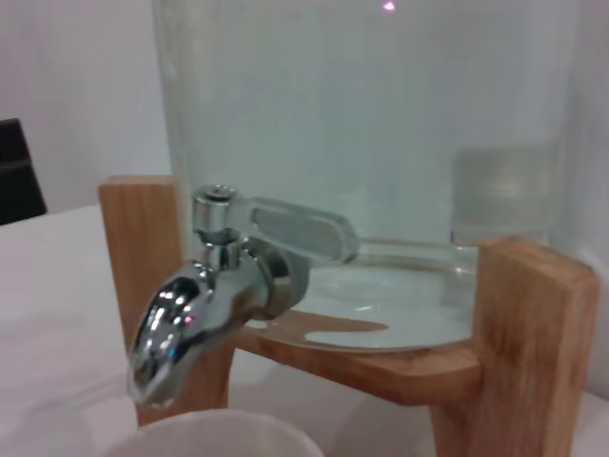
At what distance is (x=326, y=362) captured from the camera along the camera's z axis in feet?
0.66

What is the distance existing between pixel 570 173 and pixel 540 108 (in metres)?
0.04

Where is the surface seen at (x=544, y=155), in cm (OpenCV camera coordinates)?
(12.4, -4.0, 31.0)

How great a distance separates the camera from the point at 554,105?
11.88 inches

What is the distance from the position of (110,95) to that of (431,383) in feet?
1.86

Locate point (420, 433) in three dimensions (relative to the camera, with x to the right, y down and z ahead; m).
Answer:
(0.060, 0.111, 0.318)

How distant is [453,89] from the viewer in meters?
0.23

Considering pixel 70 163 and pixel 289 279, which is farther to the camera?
pixel 70 163

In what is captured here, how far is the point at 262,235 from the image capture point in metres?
0.15

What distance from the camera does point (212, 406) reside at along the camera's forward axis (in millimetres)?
291

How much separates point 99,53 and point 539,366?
1.958 ft

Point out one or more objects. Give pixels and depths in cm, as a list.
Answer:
- faucet (214,285): 16.8 cm

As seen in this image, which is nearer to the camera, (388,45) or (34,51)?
(388,45)

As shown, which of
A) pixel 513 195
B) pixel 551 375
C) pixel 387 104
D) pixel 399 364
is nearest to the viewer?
pixel 551 375

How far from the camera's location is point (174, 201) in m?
0.25

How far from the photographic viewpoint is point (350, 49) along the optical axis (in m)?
0.21

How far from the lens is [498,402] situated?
0.19 m

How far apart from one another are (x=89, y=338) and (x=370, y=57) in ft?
1.01
